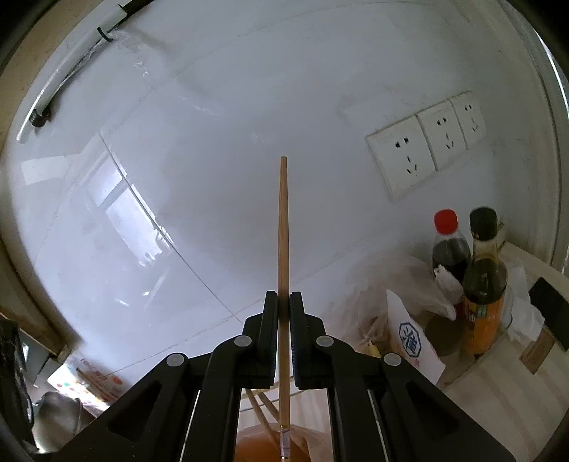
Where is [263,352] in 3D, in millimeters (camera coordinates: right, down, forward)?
(-8, 41, 73)

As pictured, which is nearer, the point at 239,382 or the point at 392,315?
the point at 239,382

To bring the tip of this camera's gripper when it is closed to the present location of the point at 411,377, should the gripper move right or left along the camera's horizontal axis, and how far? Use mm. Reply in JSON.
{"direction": "right", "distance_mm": 40}

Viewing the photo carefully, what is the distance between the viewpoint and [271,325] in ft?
0.281

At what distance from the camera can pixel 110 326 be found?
0.869 feet

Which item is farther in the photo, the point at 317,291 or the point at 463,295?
the point at 317,291

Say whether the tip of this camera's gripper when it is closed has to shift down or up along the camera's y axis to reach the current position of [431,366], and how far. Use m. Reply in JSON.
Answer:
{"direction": "down", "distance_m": 0.085}

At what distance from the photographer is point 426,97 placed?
8.11 inches

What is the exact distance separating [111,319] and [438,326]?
486mm

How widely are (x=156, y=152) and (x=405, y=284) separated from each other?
353 mm

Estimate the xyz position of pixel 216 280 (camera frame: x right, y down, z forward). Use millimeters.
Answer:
(-87, 49, 261)

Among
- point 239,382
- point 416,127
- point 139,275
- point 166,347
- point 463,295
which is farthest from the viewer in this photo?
point 166,347

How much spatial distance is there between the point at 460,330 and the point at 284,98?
341 millimetres

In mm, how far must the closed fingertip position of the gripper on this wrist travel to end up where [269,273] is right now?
139

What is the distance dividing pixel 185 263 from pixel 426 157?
347 millimetres

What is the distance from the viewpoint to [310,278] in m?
0.277

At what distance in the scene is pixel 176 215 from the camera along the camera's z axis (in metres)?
0.226

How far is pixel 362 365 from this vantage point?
0.067 metres

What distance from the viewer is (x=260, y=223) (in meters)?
0.243

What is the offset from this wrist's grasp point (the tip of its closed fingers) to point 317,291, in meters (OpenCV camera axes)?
(0.041, 0.030, 0.156)

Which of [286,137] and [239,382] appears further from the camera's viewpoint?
[286,137]

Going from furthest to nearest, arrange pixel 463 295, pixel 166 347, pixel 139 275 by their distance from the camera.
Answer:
1. pixel 166 347
2. pixel 139 275
3. pixel 463 295

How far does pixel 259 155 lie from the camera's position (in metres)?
0.217

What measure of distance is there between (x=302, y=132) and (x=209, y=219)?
0.465 feet

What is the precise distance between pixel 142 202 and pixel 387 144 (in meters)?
0.301

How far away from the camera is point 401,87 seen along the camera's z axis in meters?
0.201

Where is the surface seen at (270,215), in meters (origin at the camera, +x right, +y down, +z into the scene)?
(-0.017, -0.030, 0.242)
